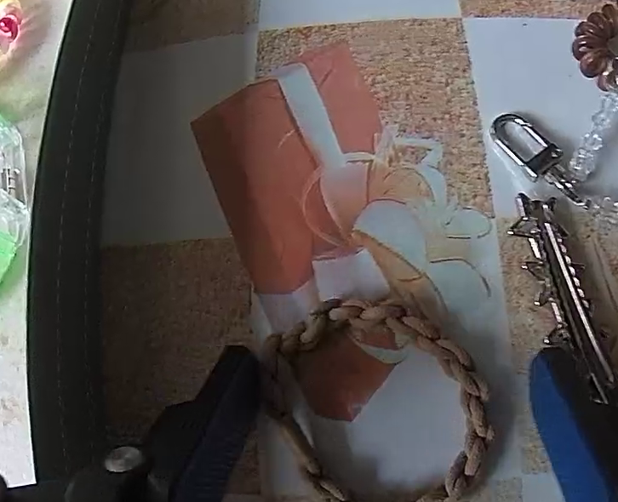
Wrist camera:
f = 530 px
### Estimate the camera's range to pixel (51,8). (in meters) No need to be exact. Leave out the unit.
0.17

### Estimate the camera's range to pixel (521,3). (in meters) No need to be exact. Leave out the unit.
0.14

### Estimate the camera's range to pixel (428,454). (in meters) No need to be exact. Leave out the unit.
0.12

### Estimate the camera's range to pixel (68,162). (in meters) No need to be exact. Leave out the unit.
0.13

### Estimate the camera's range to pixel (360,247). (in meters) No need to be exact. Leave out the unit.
0.13

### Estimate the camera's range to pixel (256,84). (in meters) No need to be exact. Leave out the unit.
0.15

